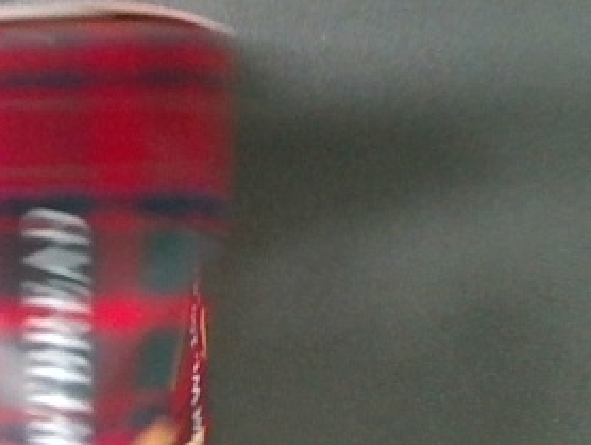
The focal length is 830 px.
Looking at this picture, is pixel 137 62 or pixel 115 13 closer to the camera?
pixel 137 62

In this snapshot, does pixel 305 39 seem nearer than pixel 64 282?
No

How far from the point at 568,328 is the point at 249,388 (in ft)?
0.27

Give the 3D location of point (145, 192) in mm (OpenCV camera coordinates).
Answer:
(-22, -4, 118)

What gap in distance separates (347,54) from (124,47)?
0.09 m

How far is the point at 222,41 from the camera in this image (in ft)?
0.66

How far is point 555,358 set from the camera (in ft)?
0.73

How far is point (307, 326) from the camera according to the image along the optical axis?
21.2cm

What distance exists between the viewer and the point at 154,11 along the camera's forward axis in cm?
19.4

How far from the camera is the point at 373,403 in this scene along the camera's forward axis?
218mm

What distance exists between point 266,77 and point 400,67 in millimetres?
32

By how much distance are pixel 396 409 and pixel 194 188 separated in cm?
7.7

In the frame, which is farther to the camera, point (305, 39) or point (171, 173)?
point (305, 39)

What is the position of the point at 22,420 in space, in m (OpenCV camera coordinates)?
(-0.037, 0.027, 0.109)

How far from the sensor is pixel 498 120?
0.695 feet

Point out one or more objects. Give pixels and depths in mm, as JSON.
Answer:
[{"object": "box", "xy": [47, 245], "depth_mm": 111}]

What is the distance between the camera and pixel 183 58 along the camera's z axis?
0.19m

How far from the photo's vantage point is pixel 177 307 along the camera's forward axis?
0.398ft
